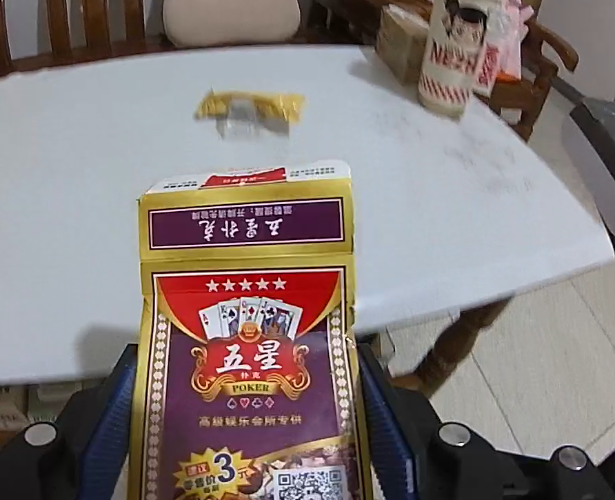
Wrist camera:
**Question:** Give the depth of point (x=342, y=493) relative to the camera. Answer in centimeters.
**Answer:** 8.6

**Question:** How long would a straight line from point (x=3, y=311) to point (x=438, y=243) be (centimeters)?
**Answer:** 33.4

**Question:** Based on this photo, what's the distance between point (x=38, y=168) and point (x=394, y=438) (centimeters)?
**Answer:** 38.9

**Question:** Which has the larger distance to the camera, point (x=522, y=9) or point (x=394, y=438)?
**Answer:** point (x=522, y=9)

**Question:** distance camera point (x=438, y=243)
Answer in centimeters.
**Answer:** 33.8

